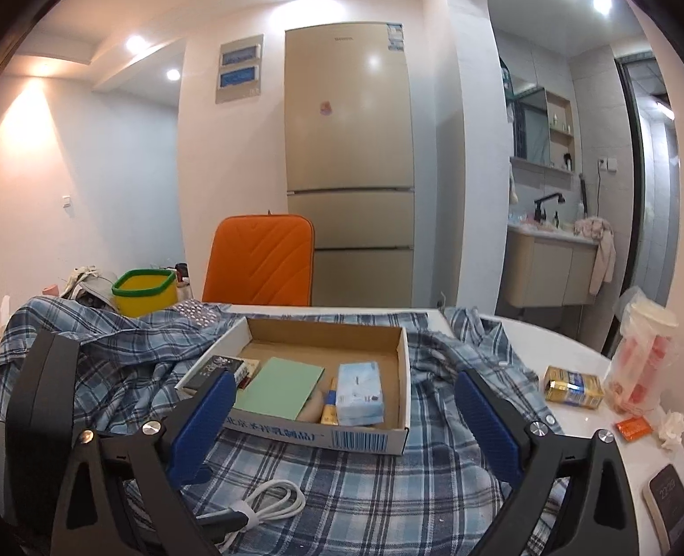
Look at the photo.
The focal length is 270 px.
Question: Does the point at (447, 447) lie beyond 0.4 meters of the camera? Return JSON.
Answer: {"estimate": false}

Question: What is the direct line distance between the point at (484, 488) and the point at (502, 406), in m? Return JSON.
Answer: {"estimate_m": 0.162}

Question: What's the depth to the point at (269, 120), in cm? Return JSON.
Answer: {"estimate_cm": 141.7}

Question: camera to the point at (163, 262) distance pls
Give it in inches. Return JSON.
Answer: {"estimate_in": 111.9}

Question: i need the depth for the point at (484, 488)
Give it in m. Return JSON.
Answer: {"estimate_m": 0.150}

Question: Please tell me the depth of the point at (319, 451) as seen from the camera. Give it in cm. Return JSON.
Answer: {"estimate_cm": 21.5}

